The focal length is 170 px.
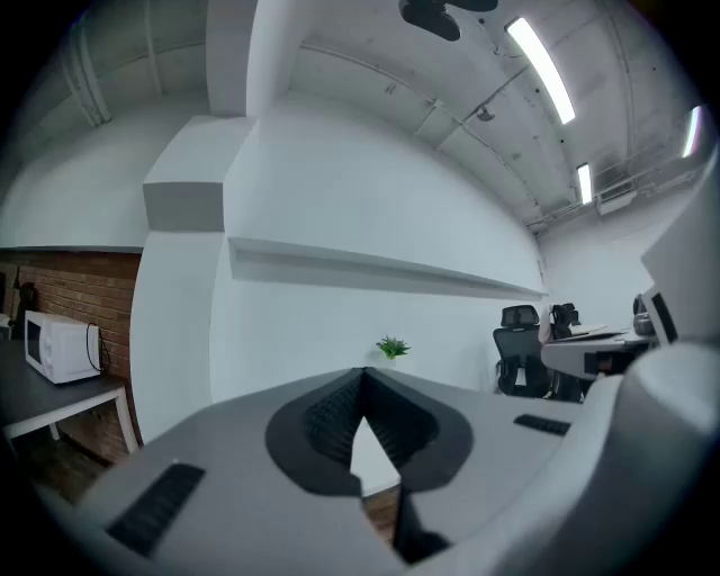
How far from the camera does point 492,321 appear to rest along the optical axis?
154.5cm

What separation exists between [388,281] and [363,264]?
193mm

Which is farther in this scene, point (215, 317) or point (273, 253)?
point (273, 253)

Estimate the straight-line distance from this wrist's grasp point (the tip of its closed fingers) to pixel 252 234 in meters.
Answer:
0.749

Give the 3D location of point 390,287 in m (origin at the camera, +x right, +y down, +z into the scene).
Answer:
(0.187, -0.005, 1.058)

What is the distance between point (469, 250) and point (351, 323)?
1.179 meters

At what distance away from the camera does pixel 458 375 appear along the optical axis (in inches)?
46.10

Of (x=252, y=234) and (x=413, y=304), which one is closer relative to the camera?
(x=252, y=234)

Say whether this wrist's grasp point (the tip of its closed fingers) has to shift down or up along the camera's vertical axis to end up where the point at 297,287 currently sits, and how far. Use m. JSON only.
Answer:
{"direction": "up", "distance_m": 0.057}

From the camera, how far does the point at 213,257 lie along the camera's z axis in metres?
0.521

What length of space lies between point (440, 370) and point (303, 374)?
94.2 centimetres

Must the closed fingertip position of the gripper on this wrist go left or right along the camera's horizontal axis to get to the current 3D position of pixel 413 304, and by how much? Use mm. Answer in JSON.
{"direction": "right", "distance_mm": 342}

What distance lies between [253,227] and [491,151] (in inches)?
105.00

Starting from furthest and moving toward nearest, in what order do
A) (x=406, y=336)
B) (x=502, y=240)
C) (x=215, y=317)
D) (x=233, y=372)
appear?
(x=502, y=240) > (x=406, y=336) > (x=233, y=372) > (x=215, y=317)

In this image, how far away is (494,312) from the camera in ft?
5.254

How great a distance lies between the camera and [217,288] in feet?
1.754

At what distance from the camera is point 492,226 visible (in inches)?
66.54

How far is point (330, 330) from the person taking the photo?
84.5 cm

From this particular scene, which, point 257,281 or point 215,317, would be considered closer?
point 215,317

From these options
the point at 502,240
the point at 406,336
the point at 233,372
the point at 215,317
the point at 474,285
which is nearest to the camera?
the point at 215,317

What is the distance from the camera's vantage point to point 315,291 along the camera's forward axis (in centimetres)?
85.5

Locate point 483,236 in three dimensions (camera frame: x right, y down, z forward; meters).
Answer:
(1.255, -0.531, 1.493)

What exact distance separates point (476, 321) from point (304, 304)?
1.500m

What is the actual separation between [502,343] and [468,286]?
2.080 ft

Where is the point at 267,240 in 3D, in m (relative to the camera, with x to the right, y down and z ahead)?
(-0.397, -0.203, 0.650)

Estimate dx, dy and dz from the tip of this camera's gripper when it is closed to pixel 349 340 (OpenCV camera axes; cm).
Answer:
(-7.1, 22.3, 76.4)

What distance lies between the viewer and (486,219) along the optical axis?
165.3 cm
